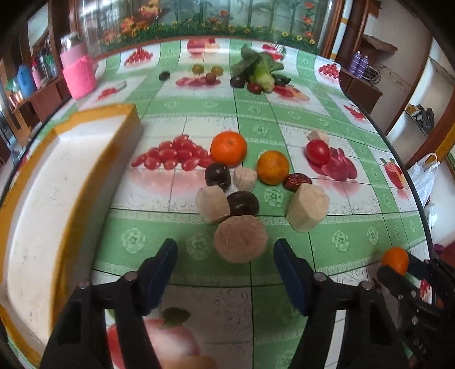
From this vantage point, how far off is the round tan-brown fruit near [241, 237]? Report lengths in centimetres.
10.9 cm from the camera.
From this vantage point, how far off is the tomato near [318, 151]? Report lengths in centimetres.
17.1 cm from the camera.
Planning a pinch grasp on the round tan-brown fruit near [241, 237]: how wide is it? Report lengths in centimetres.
It's about 3.4 cm across.
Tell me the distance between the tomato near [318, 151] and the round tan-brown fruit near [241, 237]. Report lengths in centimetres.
approx 13.6 cm
